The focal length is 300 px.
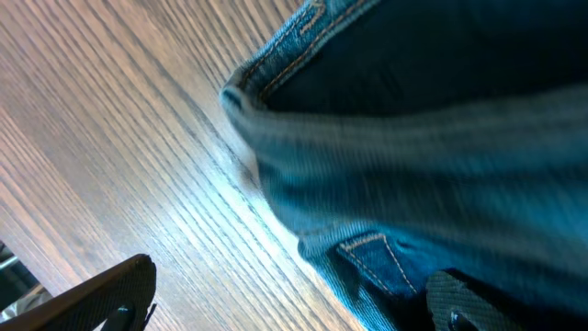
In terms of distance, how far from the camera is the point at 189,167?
0.120m

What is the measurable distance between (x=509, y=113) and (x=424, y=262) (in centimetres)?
5.1

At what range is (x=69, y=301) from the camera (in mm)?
63

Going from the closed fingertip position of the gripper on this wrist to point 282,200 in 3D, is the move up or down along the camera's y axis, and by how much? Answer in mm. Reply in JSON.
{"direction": "up", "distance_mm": 21}

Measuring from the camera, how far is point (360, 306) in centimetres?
11.0

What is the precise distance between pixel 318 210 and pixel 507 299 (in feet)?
0.181

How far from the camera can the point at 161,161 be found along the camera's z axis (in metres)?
0.125

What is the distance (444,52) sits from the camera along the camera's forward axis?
71 millimetres

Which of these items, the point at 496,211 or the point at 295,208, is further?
the point at 295,208

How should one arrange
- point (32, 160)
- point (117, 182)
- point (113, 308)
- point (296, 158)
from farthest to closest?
point (32, 160) → point (117, 182) → point (296, 158) → point (113, 308)

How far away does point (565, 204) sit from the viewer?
7.2 centimetres

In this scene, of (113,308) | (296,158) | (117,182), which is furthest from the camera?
(117,182)

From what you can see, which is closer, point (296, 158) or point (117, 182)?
point (296, 158)

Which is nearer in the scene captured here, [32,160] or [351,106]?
[351,106]

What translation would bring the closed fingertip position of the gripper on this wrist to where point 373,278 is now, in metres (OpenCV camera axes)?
(0.029, 0.006, 0.010)

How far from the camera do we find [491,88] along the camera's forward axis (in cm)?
7.0

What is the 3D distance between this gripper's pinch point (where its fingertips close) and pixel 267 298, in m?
0.052

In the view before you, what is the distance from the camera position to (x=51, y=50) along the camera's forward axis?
4.79 inches

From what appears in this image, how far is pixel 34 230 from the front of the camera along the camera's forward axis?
0.205m

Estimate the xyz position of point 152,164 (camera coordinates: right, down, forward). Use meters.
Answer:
(-0.061, -0.001, 0.128)

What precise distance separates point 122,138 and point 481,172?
0.134 m

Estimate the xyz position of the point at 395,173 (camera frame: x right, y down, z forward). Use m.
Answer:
(0.029, 0.002, 0.086)

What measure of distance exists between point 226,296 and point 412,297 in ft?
0.299

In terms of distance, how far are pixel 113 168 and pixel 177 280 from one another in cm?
6.8

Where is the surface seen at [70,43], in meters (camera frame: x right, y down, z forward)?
(-0.089, -0.048, 0.116)

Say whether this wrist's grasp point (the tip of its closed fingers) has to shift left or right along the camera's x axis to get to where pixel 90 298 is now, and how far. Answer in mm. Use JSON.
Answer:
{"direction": "left", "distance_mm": 45}

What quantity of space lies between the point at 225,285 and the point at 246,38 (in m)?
0.114
